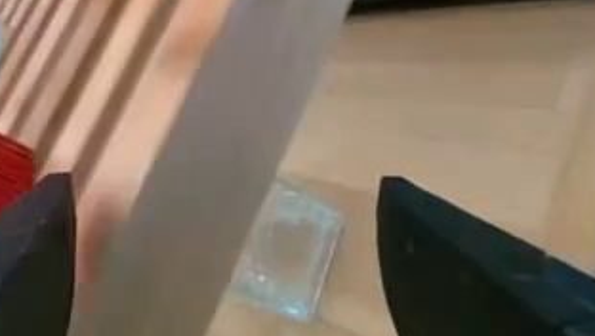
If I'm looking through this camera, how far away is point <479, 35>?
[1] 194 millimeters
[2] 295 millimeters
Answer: 2
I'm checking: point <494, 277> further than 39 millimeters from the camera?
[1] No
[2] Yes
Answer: 2
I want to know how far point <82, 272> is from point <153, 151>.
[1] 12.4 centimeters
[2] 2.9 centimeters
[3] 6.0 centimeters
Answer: 2
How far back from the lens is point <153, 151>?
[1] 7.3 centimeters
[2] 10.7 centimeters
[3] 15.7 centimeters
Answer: 2
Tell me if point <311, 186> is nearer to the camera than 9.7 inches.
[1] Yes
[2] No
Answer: 2
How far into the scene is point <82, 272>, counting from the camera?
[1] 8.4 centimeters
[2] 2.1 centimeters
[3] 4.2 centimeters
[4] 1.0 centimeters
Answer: 1
